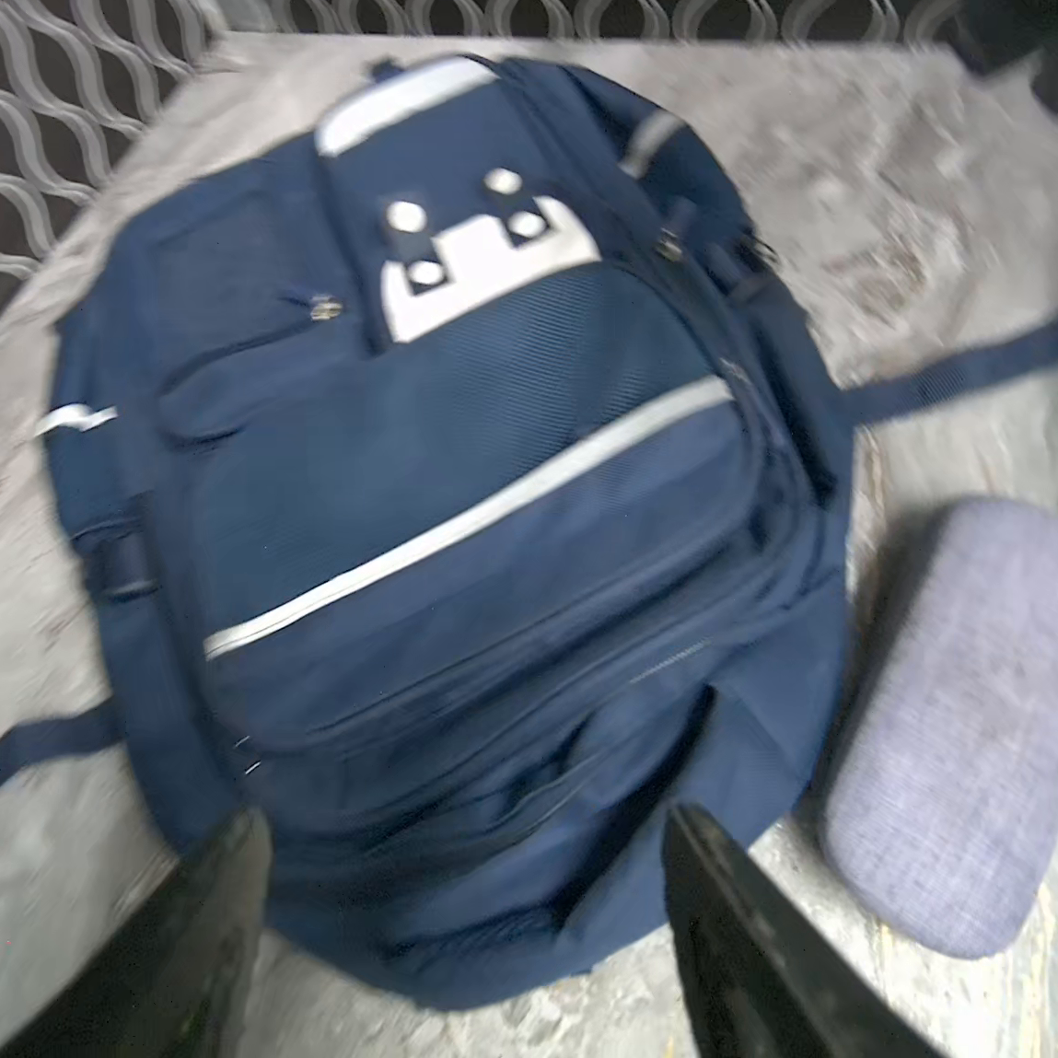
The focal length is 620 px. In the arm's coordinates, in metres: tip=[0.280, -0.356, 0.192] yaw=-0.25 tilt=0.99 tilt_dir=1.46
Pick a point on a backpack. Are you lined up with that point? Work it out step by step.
Backpack: pixel (448, 424)
Where the gripper would land if it went straight down: (557, 847)
Offset right in the image ≈ -0.034 m
Offset up in the image ≈ 0.151 m
Image right, in the arm's axes = (cos(yaw), sin(yaw)) = (cos(-0.25), sin(-0.25)) = (0.969, -0.247)
Image up, in the arm's axes = (-sin(yaw), cos(yaw)) = (0.247, 0.969)
Move = offset right × image right + offset up × image up = -0.034 × (0.969, -0.247) + 0.151 × (0.247, 0.969) = (0.004, 0.155) m
Goal = tip + move = (0.280, -0.356) + (0.004, 0.155) = (0.284, -0.201) m
Length of the move = √(0.004² + 0.155²) = 0.155 m
Lined up (within 0.02 m)? 0.155 ≥ 0.02, so no
